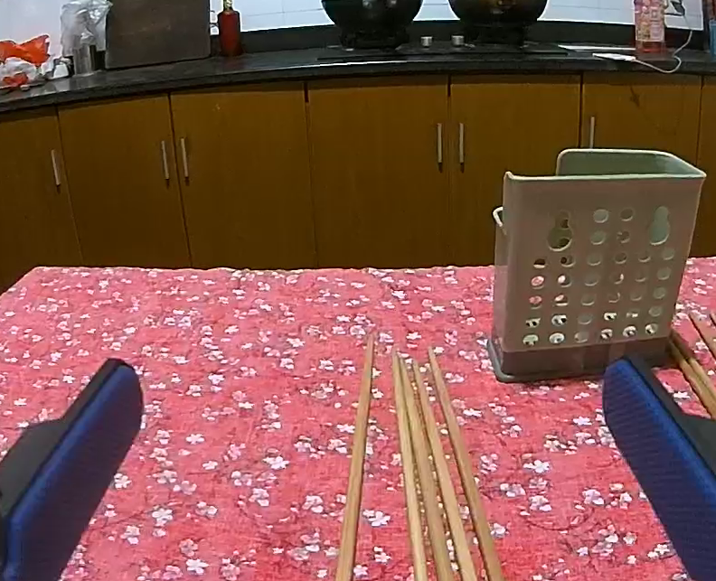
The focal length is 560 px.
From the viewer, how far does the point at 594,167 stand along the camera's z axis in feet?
1.170

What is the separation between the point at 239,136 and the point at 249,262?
1.227 ft

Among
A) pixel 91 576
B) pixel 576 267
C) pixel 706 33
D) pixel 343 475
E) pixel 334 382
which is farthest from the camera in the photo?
pixel 706 33

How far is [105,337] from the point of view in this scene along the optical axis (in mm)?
437

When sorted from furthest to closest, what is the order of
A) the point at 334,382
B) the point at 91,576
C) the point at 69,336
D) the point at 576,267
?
the point at 69,336
the point at 334,382
the point at 576,267
the point at 91,576

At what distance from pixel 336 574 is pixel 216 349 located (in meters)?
0.231

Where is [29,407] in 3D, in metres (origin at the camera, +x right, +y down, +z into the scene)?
(-0.235, 0.092, 0.345)

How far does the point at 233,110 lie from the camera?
141.6 cm

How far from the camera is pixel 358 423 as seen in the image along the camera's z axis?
340 millimetres

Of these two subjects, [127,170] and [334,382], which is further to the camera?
[127,170]

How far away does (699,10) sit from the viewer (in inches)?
68.27

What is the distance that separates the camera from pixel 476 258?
1609 millimetres

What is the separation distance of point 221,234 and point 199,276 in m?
1.078

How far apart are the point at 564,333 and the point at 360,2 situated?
1393mm

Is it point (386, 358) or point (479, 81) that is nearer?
point (386, 358)

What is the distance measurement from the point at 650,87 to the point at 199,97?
128.5cm

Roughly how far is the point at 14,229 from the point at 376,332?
5.368 feet

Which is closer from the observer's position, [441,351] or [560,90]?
[441,351]

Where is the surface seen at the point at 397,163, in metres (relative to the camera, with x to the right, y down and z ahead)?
(0.107, -0.345, 1.481)

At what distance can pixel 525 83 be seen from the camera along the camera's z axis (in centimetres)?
137.6

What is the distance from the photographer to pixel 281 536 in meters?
0.261

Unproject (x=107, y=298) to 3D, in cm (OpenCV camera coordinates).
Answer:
(-23.9, 1.4, 49.5)

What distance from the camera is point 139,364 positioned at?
0.403 metres
